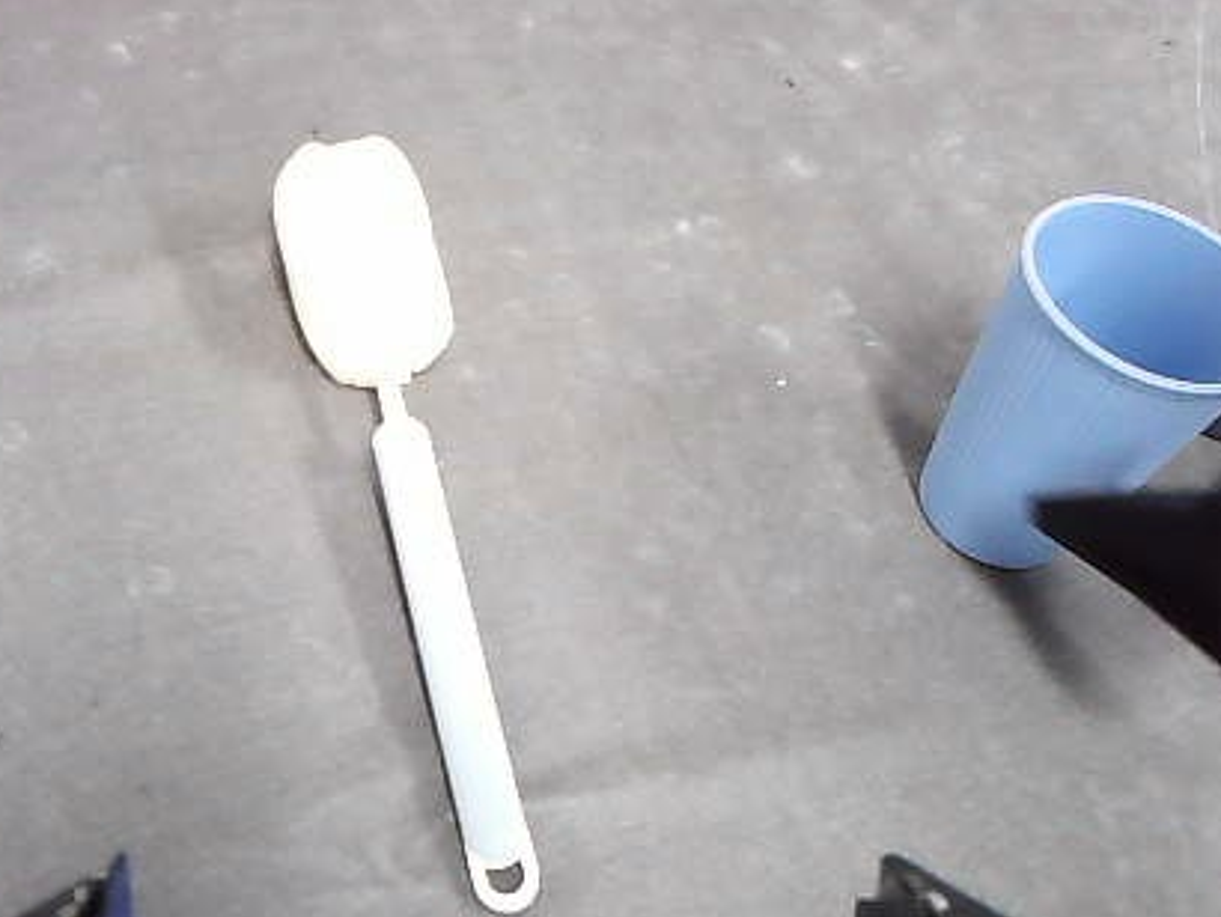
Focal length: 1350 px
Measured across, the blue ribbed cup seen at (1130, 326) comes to 72 mm.
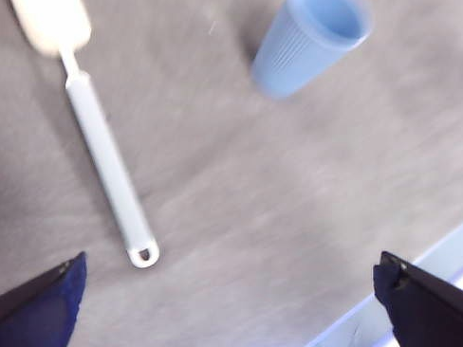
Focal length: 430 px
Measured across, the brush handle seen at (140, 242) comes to 21 mm.
